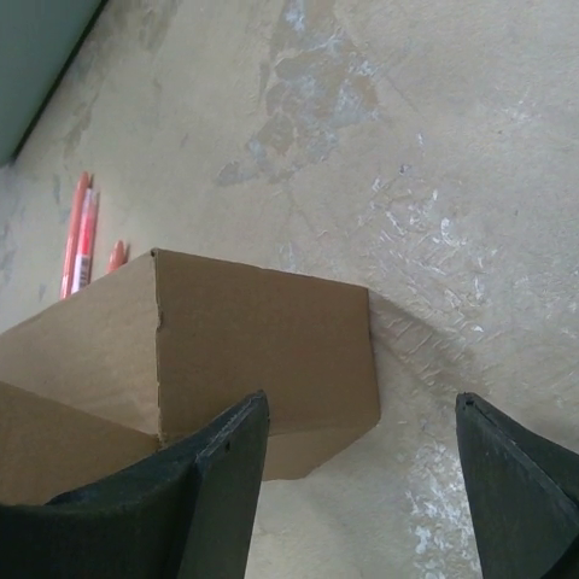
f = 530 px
The lateral shift required before the jaws line up with the box at (194, 331) is 2 in to the left.
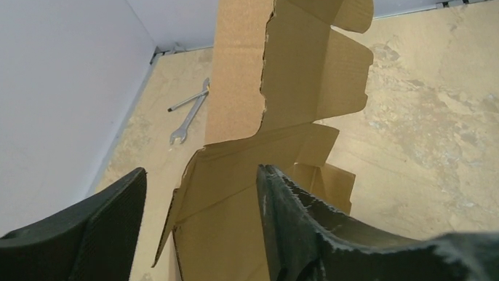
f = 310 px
The lateral shift required before the jaws line up with the cardboard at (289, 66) is 2 in to the right.
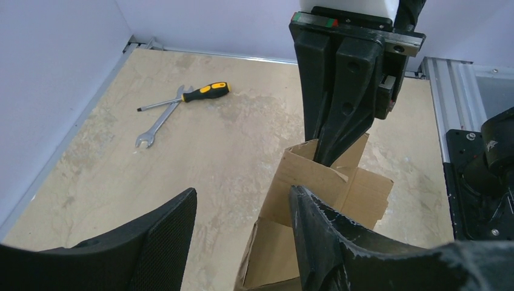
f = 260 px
The lateral shift required before the jaws line up with the wrench at (146, 136) is 8 in to the left.
